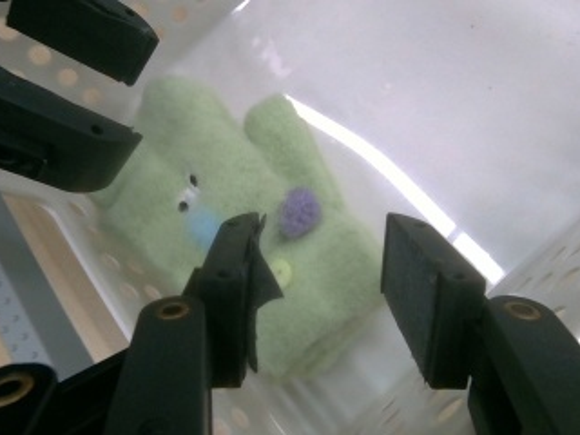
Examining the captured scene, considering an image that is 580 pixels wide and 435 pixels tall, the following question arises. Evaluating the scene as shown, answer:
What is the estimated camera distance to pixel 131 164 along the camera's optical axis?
0.147 meters

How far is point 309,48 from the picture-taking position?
20.0 centimetres

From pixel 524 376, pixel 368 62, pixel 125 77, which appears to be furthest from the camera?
pixel 368 62

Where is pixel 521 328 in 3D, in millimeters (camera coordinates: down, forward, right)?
(17, 62, 36)

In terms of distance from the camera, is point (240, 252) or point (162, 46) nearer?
point (240, 252)

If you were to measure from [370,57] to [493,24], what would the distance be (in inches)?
2.22

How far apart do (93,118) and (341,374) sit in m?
0.128

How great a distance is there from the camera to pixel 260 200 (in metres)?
0.136

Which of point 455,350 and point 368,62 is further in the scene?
point 368,62

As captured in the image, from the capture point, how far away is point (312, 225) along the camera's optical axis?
0.138 metres

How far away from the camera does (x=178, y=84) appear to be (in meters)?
0.144

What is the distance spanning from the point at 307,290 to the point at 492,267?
78 mm

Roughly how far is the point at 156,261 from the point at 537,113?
0.167 metres

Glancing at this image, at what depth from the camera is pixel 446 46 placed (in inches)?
7.21

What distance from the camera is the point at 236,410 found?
13.9cm

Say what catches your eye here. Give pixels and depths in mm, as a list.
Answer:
- toy [193,154]: 140 mm

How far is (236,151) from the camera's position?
0.138 m

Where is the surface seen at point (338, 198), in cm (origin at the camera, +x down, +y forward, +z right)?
(-0.7, 14.7, 1.8)
